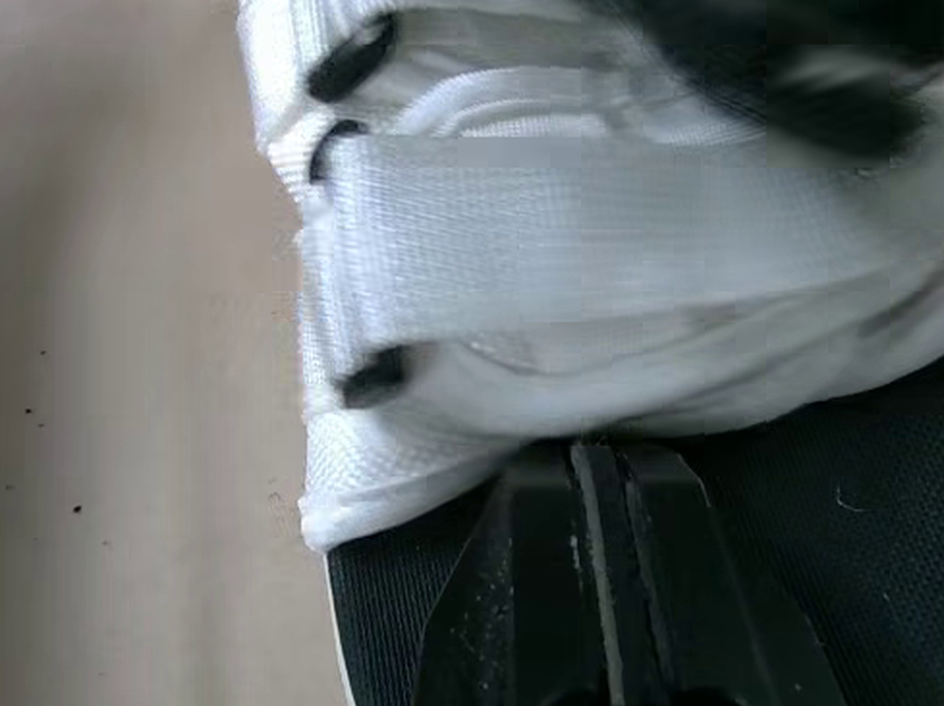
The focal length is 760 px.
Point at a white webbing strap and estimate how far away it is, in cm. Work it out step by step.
Location: (462, 238)
Opposite edges: (307, 264), (828, 172)
Size in the image = sqrt((828 - 307)**2 + (264 - 172)**2) = 529 px
Actual size ~ 5.6 cm
Depth = focal length * actual size / size in the image = 760 * 5.6 / 529 = 8.0 cm
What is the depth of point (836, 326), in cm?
9.1
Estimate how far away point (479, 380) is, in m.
0.082
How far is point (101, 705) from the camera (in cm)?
10.8
